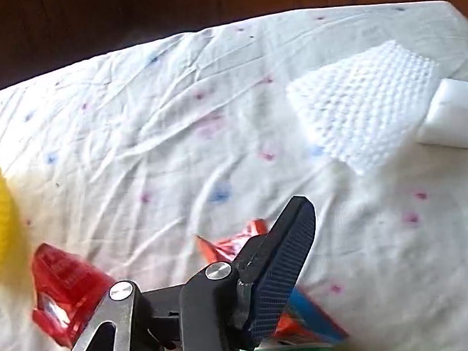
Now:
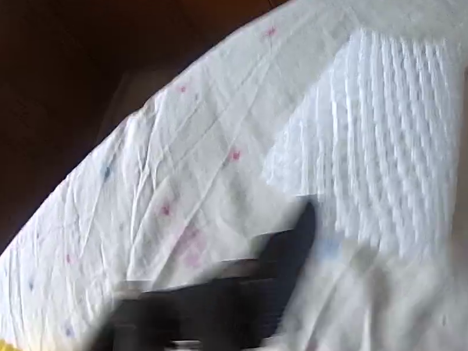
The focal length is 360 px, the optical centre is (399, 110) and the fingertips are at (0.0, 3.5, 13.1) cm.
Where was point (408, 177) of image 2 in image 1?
[385, 130]
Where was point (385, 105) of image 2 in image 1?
[385, 81]
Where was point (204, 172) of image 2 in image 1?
[240, 83]
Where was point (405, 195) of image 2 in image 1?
[378, 139]
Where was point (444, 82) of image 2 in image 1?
[426, 84]
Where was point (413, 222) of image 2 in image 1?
[377, 155]
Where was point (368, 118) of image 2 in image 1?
[372, 84]
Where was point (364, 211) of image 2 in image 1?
[347, 139]
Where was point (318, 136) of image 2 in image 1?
[334, 89]
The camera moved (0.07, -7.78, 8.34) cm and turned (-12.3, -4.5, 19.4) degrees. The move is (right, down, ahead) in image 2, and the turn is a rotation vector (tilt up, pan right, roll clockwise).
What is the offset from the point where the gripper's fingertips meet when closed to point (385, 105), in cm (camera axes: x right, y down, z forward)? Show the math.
Match in image 1: (385, 81)
Lens distortion: small
Corrected for the turn = (385, 81) rotated by (12.3, 4.5, -19.4) degrees = (390, 4)
Parallax in y = 4 − 105 = -101 px
Pixels from centre = 4 − 110 = -106 px
Depth = (focal length × move down − pixels from centre × move ahead) ÷ parallax = (360 × (-7.78) − (-106) × 8.34) ÷ (-101) = (-2800.8 − (-884.04)) ÷ (-101) = -1916.76 ÷ (-101) = 19.0 cm
Right of the camera = (x − centre x) × depth ÷ focal length = (385 − 399) × 19.0 ÷ 360 = -0.7 cm
Down from the camera = (y − centre y) × depth ÷ focal length = (105 − 110) × 19.0 ÷ 360 = -0.3 cm
Offset = (right, down, depth) − fingertips = (-0.7, -0.3, 19.0) − (0.0, 3.5, 13.1) = (-0.7, -3.8, 5.9) cm
Between the fingers? no
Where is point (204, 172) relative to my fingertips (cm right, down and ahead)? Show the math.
Match in image 1: (240, 83)
Lens distortion: significant, but it mostly cancels in the depth
Corrected for the turn = (240, 83) rotated by (12.3, 4.5, -19.4) degrees = (256, 57)
Parallax in y = 57 − 172 = -115 px
Pixels from centre = 57 − 110 = -53 px
Depth = (focal length × move down − pixels from centre × move ahead) ÷ parallax = (360 × (-7.78) − (-53) × 8.34) ÷ (-115) = (-2800.8 − (-442.02)) ÷ (-115) = -2358.78 ÷ (-115) = 20.5 cm
Right of the camera ≈ -12.6 cm
Down from the camera ≈ 4.0 cm
Offset = (right, down, depth) − fingertips = (-12.6, 4.0, 20.5) − (0.0, 3.5, 13.1) = (-12.6, 0.5, 7.4) cm
Between the fingers? no
